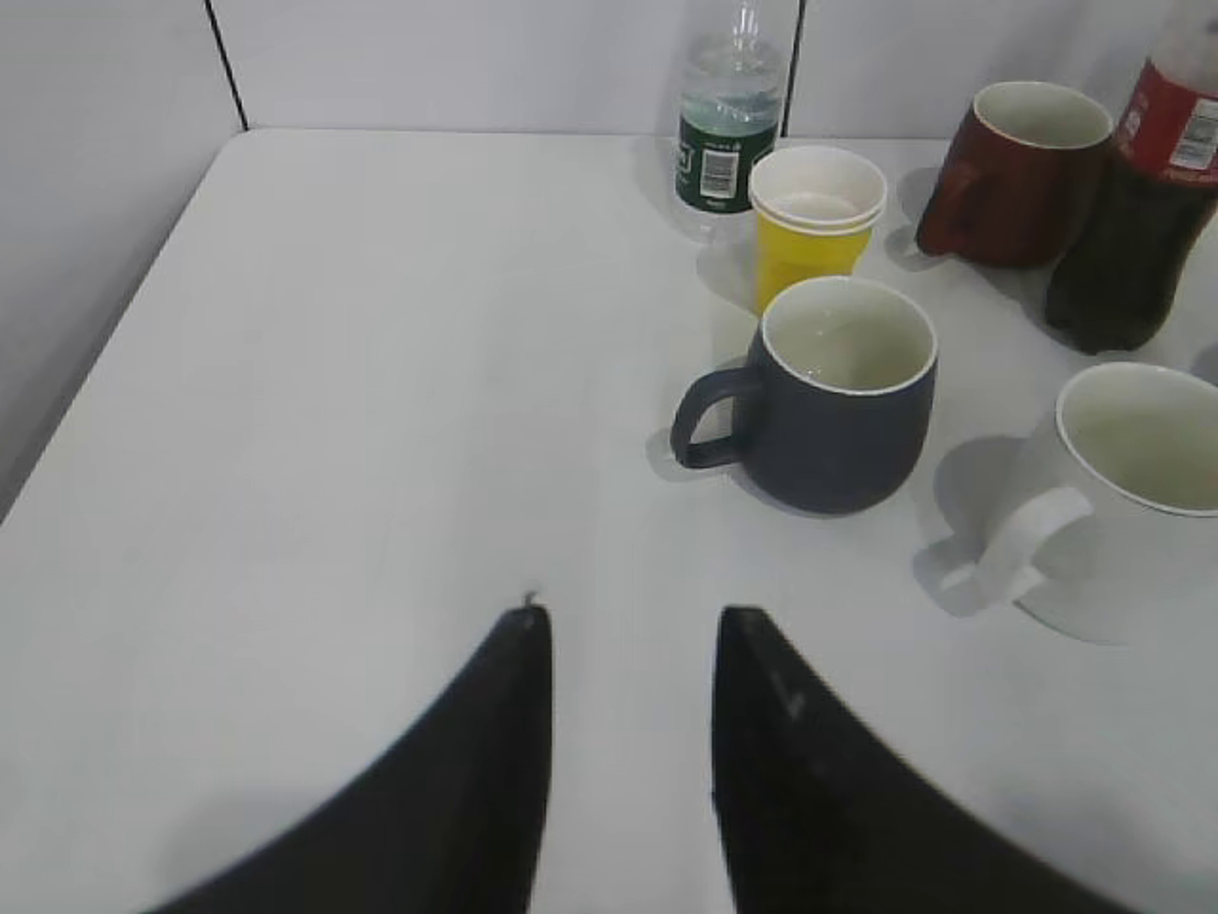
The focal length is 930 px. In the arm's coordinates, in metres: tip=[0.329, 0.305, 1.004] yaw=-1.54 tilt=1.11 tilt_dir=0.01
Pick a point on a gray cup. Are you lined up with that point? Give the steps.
Gray cup: at (840, 391)
Spot straight below the gripper: below the picture
Error right in the picture ≈ 0.097 m
Error up in the picture ≈ 0.216 m
Picture right, in the arm's axes = (cos(yaw), sin(yaw)) = (cos(-1.54), sin(-1.54)) = (0.031, -1.000)
Picture up, in the arm's axes = (-sin(yaw), cos(yaw)) = (1.000, 0.031)
Move = error right * picture right + error up * picture up = 0.097 * (0.031, -1.000) + 0.216 * (1.000, 0.031) = (0.219, -0.090) m
Target = tip + move = (0.329, 0.305) + (0.219, -0.090) = (0.548, 0.215) m
Distance to move = sqrt(0.219^2 + (-0.090)^2) = 0.237 m
Lined up (within 0.02 m)? 0.237 >= 0.02, so no
